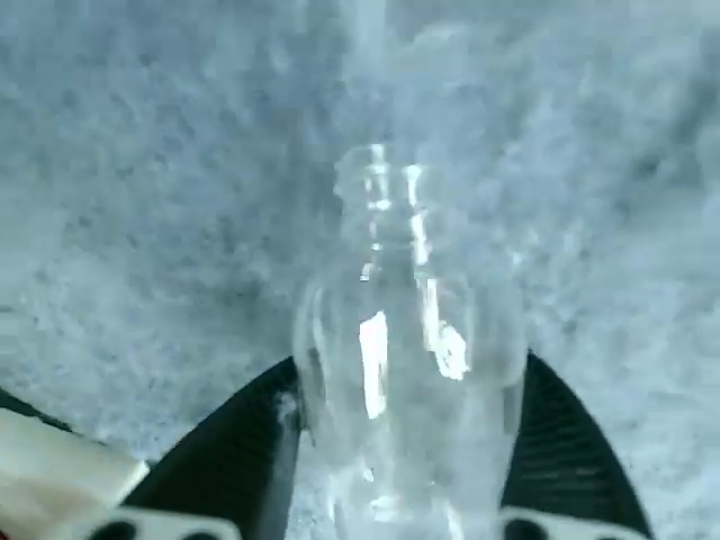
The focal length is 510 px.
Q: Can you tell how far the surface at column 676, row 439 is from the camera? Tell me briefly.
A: Approximately 11.8 centimeters.
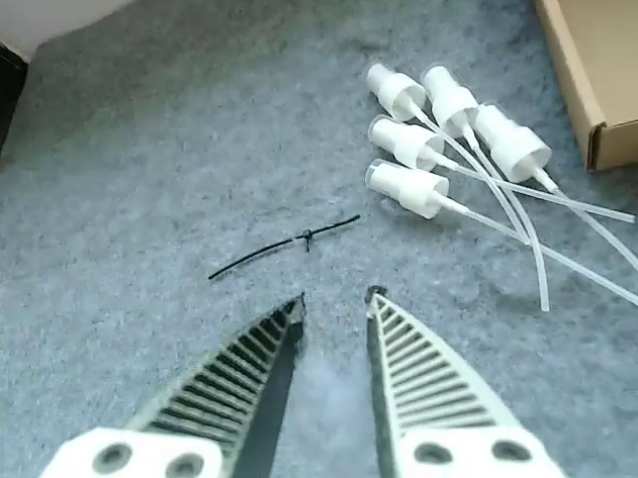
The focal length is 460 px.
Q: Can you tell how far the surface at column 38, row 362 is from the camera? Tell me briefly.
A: Approximately 34.9 centimeters.
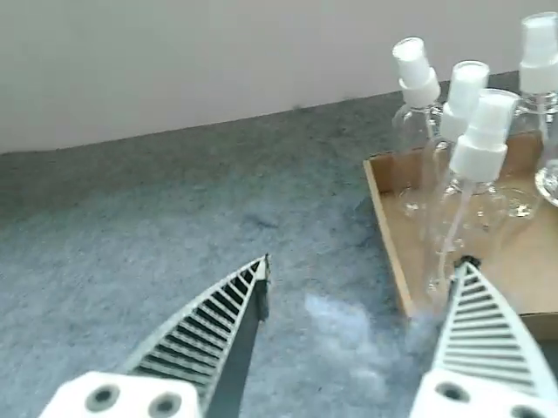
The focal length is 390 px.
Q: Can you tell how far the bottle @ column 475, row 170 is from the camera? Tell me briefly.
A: Approximately 19.1 centimeters.
